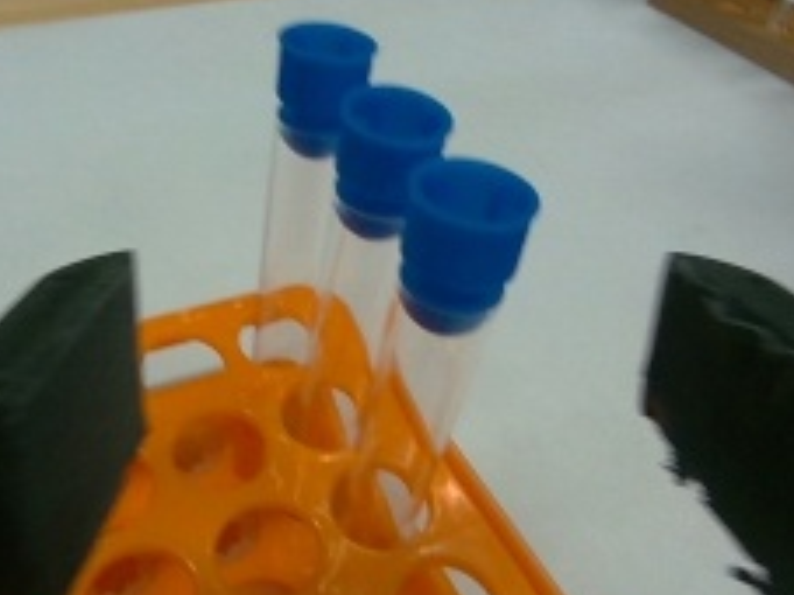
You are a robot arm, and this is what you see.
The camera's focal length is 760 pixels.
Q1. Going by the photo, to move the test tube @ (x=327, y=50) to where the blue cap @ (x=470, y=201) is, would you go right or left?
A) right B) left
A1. A) right

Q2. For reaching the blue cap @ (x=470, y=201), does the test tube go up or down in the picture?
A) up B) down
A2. B) down

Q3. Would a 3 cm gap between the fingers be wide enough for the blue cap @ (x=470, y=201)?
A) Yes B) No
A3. A) Yes

